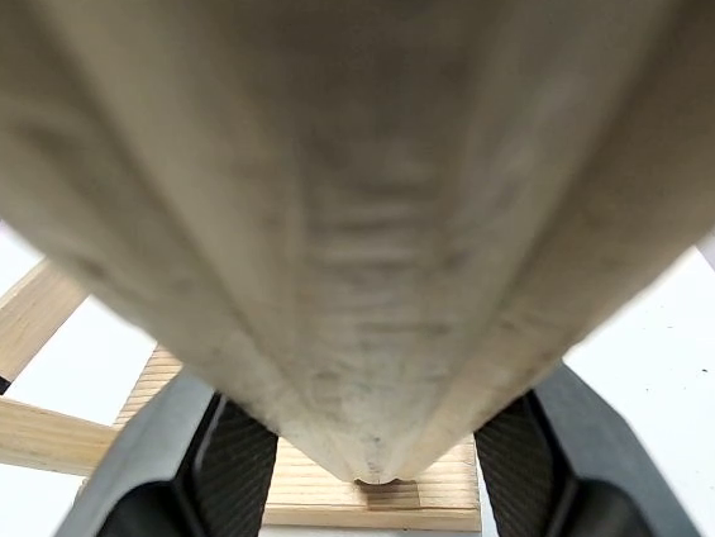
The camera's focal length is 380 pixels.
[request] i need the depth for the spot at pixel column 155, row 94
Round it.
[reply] It's about 0.03 meters away.
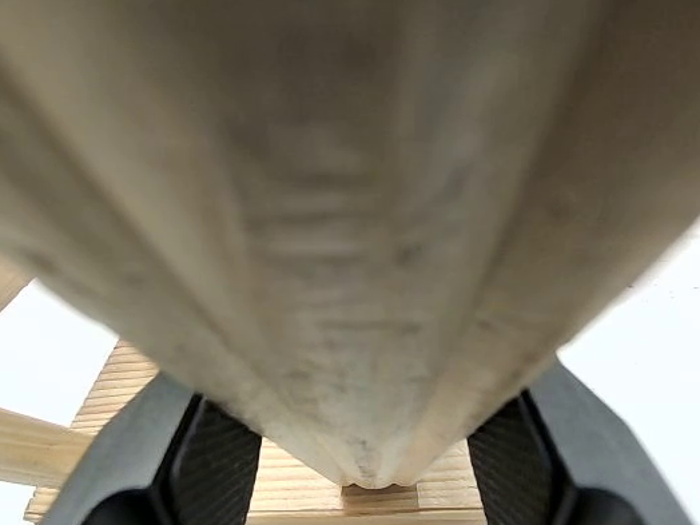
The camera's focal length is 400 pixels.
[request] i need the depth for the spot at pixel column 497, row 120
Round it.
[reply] It's about 0.03 meters away.
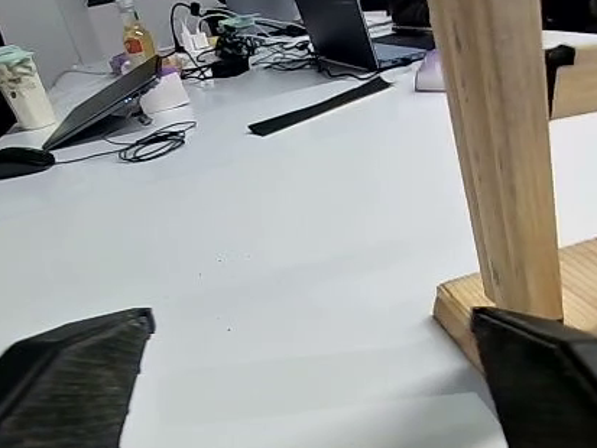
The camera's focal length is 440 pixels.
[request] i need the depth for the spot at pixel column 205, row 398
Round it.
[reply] It's about 0.24 meters away.
